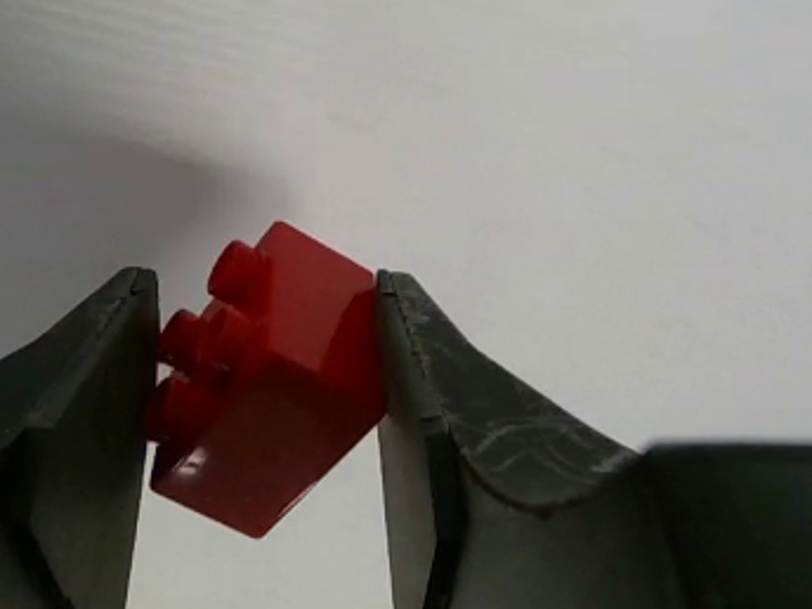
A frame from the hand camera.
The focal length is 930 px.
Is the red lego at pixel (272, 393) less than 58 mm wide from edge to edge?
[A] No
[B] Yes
B
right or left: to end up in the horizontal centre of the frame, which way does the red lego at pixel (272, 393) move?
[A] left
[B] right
B
